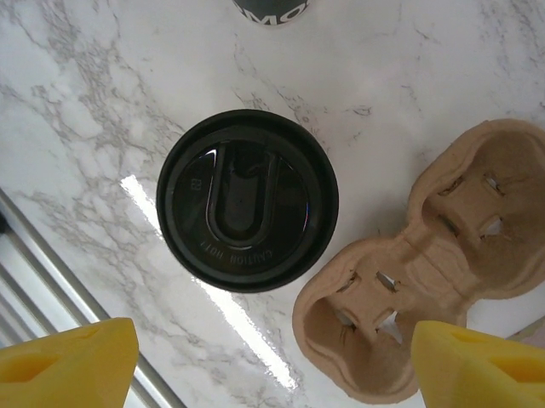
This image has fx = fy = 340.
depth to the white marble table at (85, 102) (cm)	27.4
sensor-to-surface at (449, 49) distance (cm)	25.1
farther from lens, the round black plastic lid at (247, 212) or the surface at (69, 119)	surface at (69, 119)
